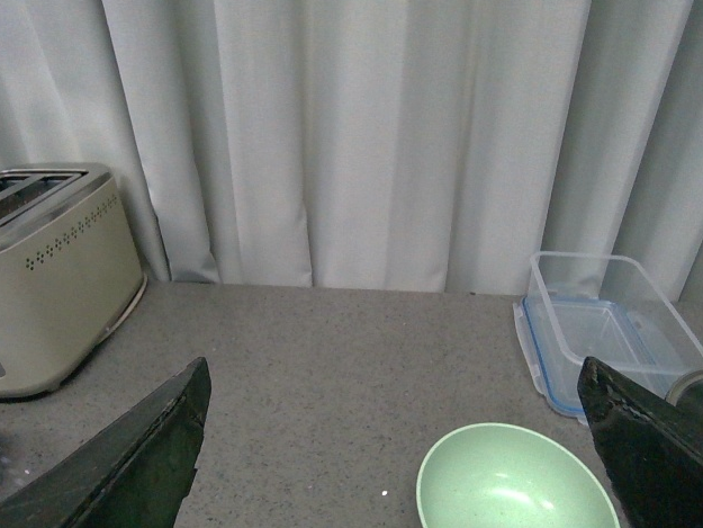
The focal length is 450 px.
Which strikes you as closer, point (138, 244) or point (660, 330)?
point (660, 330)

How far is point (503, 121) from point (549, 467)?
1.218ft

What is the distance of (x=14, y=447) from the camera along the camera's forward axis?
1.360 feet

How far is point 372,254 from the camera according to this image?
61.3 cm

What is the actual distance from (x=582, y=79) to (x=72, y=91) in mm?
598

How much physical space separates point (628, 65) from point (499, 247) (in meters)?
0.248

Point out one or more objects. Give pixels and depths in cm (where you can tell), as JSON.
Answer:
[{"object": "clear container", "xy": [603, 329]}, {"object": "green bowl", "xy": [515, 484], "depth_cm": 36.4}]

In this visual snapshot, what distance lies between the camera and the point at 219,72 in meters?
0.521

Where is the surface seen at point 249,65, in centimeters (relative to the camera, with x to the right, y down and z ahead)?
(-11.2, -21.6, 48.7)

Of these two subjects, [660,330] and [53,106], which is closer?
[660,330]

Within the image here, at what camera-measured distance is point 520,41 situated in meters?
0.480

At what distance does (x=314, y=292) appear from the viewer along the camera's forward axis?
2.087 feet

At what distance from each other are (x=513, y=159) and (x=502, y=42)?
5.18 inches

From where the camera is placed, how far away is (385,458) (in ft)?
1.322

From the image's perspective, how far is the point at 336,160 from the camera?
0.554 m

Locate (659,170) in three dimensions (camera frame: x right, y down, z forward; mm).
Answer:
(382, -116, 554)

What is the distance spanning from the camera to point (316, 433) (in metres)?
0.426

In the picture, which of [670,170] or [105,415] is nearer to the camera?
[105,415]
